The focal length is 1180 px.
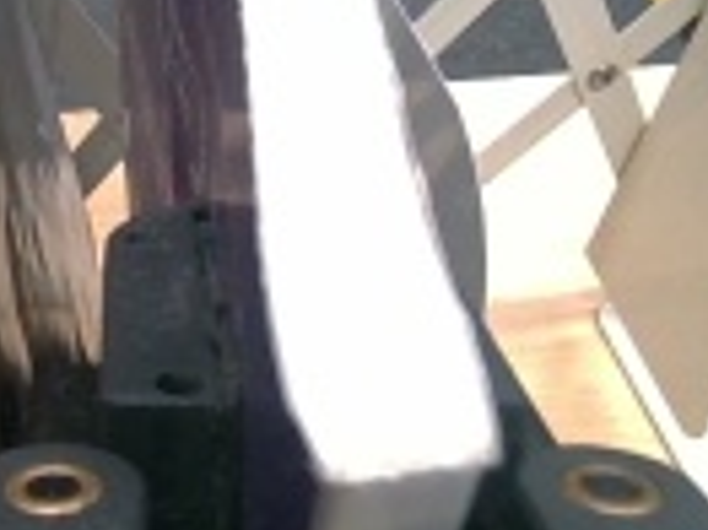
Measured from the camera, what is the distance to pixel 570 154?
0.48 meters

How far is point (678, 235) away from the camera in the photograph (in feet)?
1.21

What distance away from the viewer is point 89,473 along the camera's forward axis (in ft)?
0.23

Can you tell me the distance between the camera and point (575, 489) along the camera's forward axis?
0.251ft

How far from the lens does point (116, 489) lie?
70 mm

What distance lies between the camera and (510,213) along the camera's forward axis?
0.45 metres

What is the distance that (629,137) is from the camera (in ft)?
1.24

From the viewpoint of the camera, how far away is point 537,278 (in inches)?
16.95

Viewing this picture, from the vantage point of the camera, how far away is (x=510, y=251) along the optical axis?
436 mm
